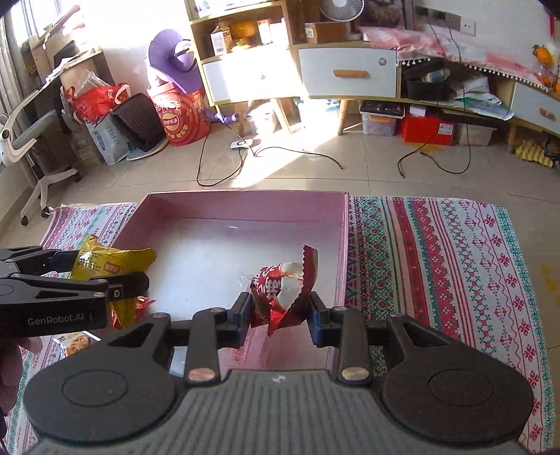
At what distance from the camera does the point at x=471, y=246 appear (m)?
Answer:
0.235 m
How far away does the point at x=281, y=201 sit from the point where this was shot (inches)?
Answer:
11.0 in
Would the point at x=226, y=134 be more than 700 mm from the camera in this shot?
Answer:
yes
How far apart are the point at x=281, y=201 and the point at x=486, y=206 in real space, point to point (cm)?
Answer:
26.7 cm
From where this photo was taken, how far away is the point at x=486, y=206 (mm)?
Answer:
255 mm
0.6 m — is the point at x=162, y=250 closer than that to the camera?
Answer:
yes
